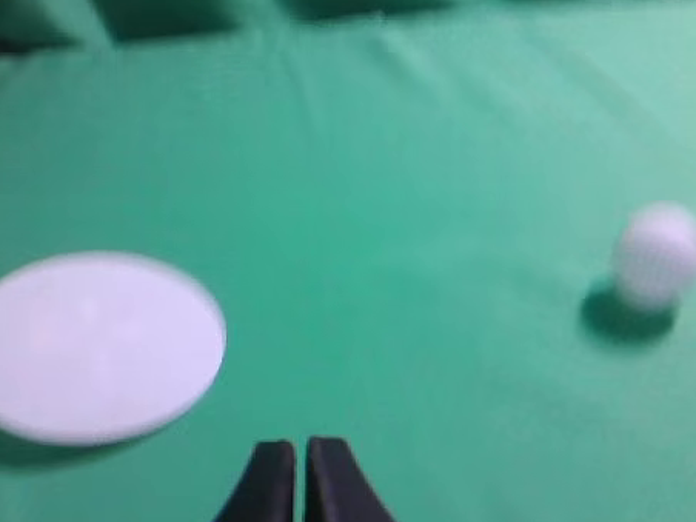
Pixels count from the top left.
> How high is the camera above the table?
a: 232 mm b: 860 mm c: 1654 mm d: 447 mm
a
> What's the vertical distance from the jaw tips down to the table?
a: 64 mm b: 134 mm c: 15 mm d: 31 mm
b
